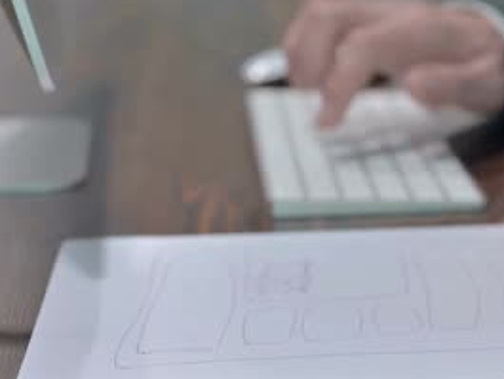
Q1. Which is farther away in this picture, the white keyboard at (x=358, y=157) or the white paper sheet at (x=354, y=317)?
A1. The white keyboard is the more distant one.

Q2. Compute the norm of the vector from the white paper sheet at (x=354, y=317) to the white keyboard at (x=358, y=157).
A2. Somewhere around 0.190 m.

